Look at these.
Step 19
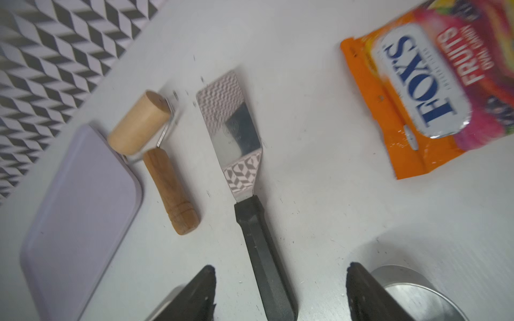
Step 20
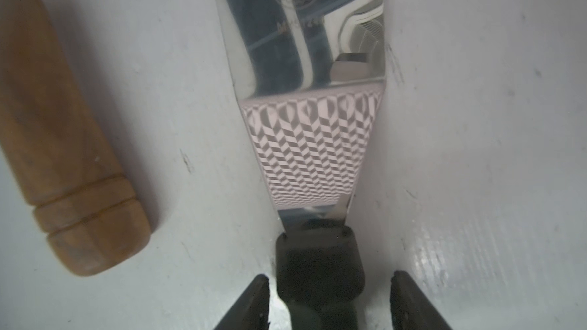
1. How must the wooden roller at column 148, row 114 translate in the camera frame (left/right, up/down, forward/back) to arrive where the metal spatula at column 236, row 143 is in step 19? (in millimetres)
right by 122, down by 39, back by 26
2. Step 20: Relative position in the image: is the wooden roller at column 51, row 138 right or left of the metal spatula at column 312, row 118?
left
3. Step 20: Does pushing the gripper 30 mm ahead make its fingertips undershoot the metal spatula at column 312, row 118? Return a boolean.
False
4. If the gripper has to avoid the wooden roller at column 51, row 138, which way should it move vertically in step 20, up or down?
down
